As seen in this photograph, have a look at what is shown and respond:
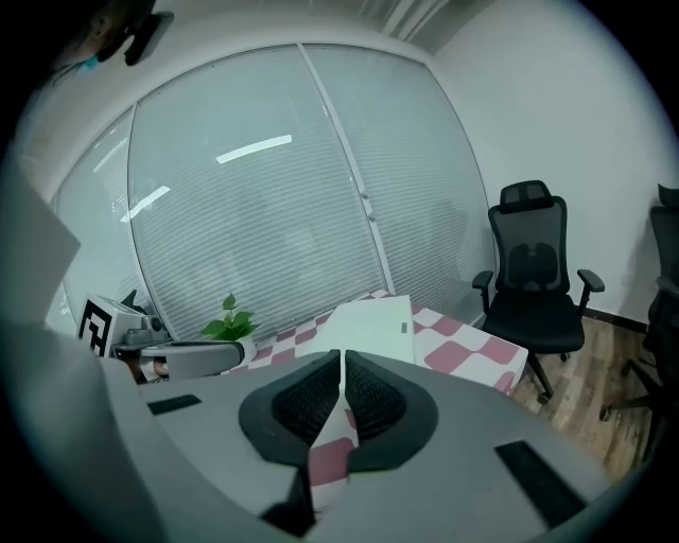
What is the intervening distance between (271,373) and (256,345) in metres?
0.65

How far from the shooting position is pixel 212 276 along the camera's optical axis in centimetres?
56.3

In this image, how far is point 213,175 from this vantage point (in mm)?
508

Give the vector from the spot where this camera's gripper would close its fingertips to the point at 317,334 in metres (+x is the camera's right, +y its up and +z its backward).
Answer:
(-0.061, -0.121, -0.314)

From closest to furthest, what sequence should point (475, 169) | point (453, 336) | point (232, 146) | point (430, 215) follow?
point (453, 336) < point (232, 146) < point (430, 215) < point (475, 169)

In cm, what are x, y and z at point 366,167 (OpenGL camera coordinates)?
(11.4, 49.5, -67.7)

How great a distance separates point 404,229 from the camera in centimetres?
76.8

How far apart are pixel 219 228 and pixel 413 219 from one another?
90.9cm

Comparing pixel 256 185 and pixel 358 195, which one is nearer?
pixel 256 185

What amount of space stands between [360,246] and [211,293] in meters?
0.69

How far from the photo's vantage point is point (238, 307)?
1.992ft

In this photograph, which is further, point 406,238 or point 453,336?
point 406,238

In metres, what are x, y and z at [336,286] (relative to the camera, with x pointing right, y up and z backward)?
(-0.025, -0.071, -0.718)

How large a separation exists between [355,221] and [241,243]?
1.648 ft

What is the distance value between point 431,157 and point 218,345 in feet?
3.93

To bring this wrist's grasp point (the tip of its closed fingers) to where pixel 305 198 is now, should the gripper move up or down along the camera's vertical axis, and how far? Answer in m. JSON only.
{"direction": "up", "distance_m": 0.362}

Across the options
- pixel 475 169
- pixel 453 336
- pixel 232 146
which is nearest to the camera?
pixel 453 336

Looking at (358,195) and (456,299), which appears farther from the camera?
(456,299)

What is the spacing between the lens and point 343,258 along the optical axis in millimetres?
713

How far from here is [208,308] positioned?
56.8cm

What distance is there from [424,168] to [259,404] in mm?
1090

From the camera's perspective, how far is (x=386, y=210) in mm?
729

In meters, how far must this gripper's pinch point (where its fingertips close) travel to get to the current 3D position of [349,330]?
0.30

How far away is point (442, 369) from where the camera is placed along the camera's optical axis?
24.6cm

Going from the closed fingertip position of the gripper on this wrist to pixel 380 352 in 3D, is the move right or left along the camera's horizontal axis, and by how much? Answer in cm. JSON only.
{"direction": "right", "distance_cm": 7.8}

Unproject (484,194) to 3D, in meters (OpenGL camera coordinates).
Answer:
(1.121, 0.607, -0.947)

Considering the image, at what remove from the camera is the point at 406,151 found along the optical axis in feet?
2.38
